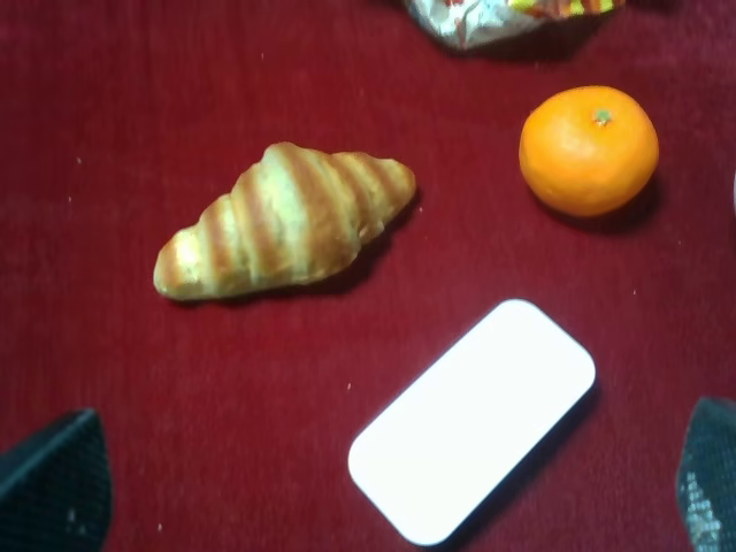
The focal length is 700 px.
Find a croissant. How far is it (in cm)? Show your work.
Pixel: (297, 217)
Opposite edges: (237, 180), (326, 276)
Size in the image = sqrt((326 - 237)^2 + (276 - 180)^2) = 131 px
Actual size: about 7.3 cm
Depth = focal length * actual size / size in the image = 700 * 7.3 / 131 = 39.0 cm
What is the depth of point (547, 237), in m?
0.411
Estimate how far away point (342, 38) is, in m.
0.477
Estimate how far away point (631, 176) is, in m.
0.380
